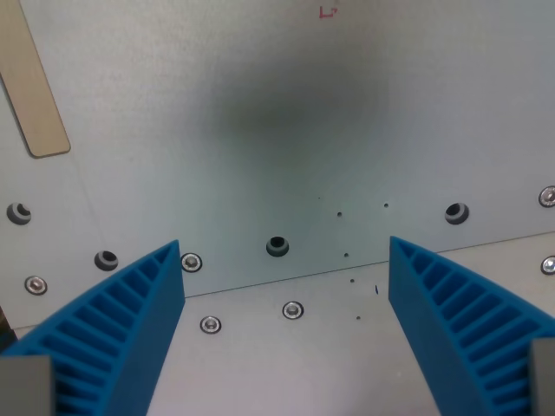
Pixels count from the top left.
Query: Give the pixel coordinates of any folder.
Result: folder not visible
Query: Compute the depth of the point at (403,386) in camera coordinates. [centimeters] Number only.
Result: 48.7
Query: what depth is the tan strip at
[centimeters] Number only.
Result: 35.5
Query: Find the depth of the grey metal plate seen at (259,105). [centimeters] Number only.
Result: 36.5
